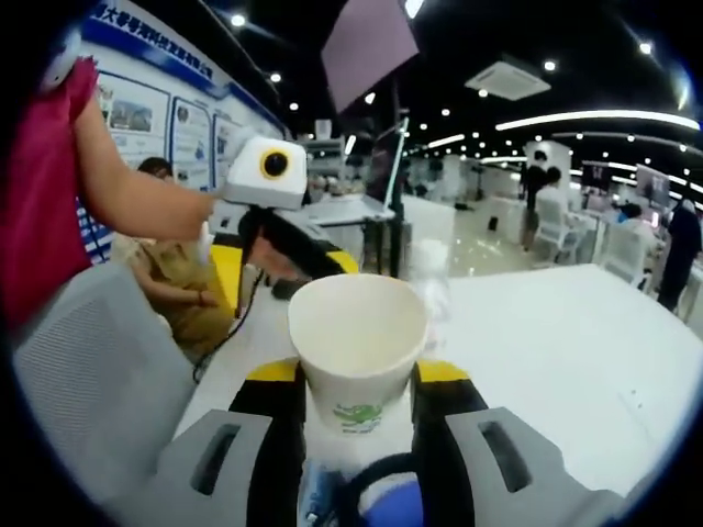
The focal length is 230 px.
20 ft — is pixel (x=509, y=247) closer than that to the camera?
yes
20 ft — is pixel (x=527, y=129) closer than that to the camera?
yes
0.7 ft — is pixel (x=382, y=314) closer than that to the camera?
yes
